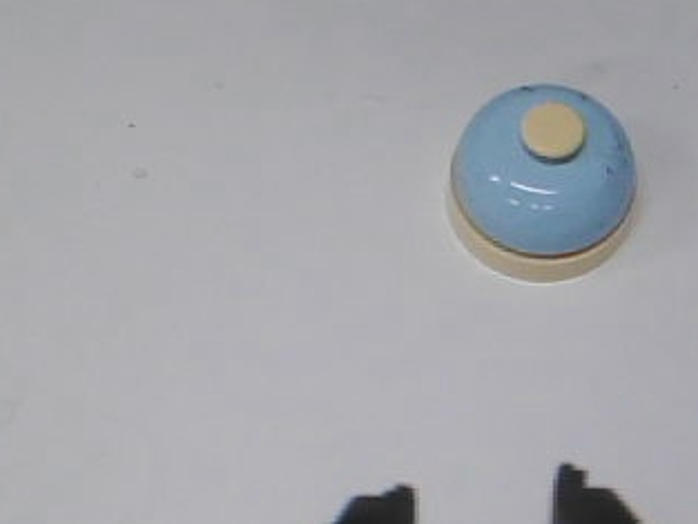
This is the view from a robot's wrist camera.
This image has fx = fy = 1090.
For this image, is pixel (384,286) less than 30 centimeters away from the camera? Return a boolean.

False

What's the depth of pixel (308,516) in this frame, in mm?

328 millimeters

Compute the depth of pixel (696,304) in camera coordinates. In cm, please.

34.7 centimeters

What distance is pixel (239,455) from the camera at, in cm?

33.8 centimeters

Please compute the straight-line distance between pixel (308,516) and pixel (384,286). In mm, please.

79 millimeters

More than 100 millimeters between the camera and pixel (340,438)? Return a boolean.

True

